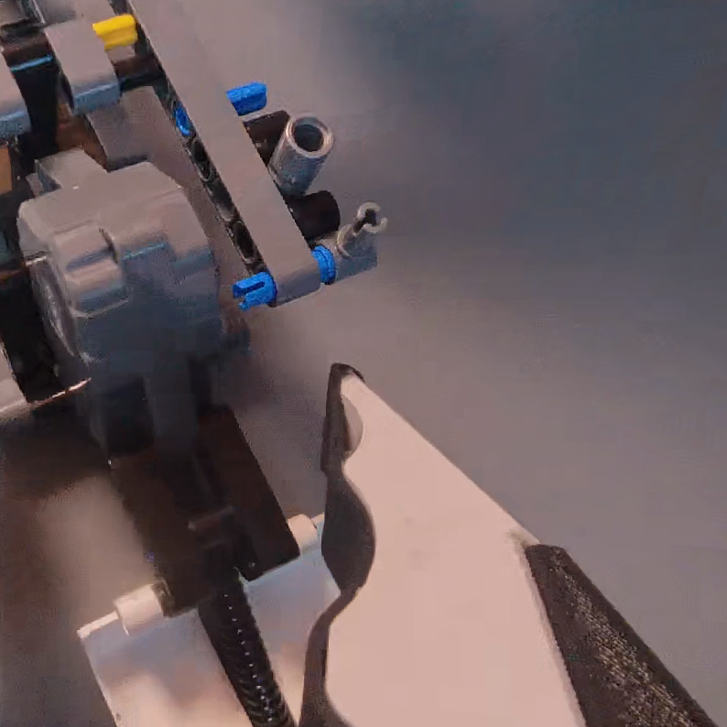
| distance camera to the grey worktop located at column 571, row 148 | 8.6 inches |
| the surface at column 385, row 84 z-depth | 7.9 inches |
| Euclidean distance the big grey block located at column 123, row 281 to the grey worktop located at column 571, row 148 | 5.8 inches |
